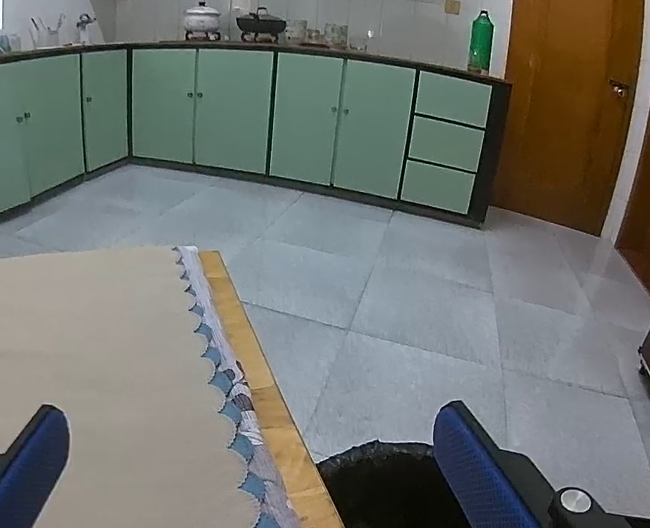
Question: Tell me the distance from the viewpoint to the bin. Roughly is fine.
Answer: ~0.6 m

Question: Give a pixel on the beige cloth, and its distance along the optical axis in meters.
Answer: <121, 432>, 0.3 m

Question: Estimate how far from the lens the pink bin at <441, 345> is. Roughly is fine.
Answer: I can't answer that: there isn't a pink bin in the photo.

